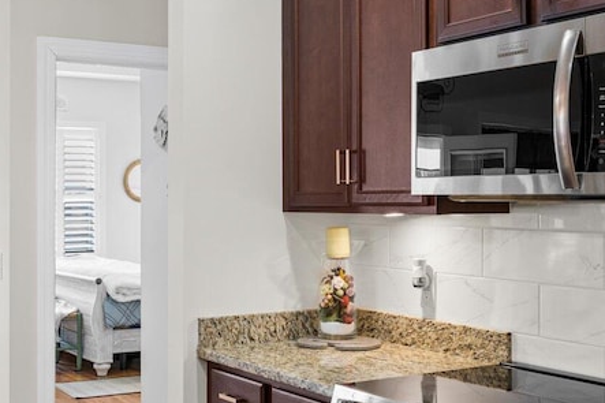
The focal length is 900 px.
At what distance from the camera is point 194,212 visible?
3085 mm

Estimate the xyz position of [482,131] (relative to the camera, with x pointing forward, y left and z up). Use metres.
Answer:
(2.38, -0.47, 0.18)

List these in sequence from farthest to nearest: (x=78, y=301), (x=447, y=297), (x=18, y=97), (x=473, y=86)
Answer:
(x=78, y=301)
(x=18, y=97)
(x=447, y=297)
(x=473, y=86)

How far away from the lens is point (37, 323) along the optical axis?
4029 millimetres

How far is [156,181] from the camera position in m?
5.27

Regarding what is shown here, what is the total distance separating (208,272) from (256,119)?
577mm

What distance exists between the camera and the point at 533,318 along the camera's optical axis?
267 centimetres

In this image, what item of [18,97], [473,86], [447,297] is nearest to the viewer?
[473,86]

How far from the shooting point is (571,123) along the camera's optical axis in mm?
2112

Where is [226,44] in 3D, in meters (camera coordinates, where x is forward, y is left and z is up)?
(3.16, 0.27, 0.55)

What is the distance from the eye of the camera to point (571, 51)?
2.11 m

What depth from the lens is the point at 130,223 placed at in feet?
33.5

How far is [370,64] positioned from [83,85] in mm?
7643

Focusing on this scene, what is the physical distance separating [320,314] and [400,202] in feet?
2.00

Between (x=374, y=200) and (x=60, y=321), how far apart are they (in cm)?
498

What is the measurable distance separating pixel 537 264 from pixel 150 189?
3.10 metres

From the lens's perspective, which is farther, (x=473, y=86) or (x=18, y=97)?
(x=18, y=97)

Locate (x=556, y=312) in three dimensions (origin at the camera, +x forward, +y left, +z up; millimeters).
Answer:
(2603, -722, -315)

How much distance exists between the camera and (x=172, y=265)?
313cm

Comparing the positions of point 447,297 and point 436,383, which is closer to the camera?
point 436,383

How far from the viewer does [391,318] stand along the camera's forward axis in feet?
10.4

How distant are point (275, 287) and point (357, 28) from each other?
97 centimetres

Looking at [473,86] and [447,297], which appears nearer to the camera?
[473,86]
